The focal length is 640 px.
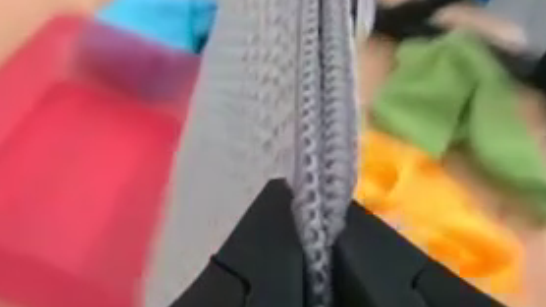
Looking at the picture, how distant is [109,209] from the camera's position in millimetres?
481

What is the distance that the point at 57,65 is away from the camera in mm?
575

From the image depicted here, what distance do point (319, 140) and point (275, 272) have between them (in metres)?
0.034

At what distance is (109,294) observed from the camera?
0.402 metres

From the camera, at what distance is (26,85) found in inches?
21.37

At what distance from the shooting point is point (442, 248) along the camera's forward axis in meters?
0.532

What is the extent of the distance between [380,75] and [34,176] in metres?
0.384

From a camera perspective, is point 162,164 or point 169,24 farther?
point 169,24

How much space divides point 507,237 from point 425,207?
0.097 metres

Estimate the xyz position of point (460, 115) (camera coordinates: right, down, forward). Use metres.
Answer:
(0.198, -0.041, 0.680)

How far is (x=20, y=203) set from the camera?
0.461 meters

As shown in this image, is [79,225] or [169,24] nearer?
[79,225]

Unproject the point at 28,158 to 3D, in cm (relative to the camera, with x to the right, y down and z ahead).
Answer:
(-19.3, 0.4, 49.3)

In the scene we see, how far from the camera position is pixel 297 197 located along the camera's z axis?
98mm

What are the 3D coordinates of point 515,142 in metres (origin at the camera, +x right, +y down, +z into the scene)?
(0.241, -0.012, 0.644)

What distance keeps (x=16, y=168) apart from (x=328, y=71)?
42.8 centimetres

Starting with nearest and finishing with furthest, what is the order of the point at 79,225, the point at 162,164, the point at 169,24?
the point at 79,225 → the point at 162,164 → the point at 169,24

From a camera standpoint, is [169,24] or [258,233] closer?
[258,233]

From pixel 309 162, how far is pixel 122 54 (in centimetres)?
50.6

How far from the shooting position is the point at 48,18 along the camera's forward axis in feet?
2.047

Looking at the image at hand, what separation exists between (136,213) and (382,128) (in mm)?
262

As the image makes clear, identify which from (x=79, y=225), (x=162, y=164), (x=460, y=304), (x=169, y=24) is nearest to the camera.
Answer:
(x=460, y=304)

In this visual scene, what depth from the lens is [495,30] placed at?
85.1cm
